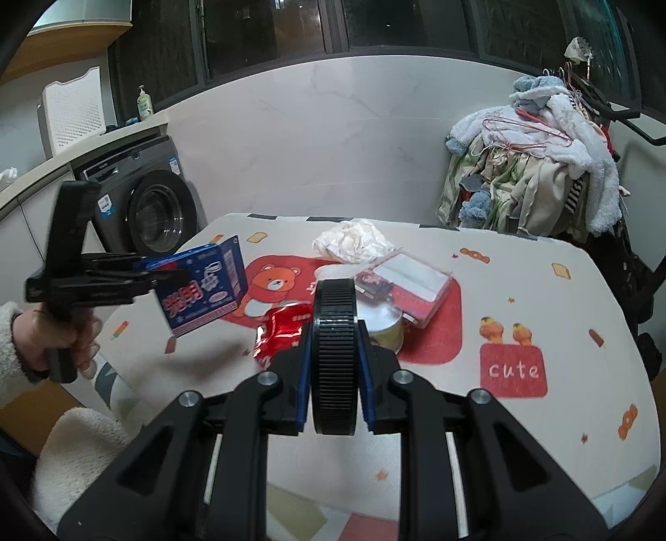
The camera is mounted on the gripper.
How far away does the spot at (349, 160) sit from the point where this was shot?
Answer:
111.1 cm
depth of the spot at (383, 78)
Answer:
86.9 cm
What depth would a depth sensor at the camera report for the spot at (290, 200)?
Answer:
125.2 cm
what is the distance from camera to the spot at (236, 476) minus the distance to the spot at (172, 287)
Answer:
-17.9 cm
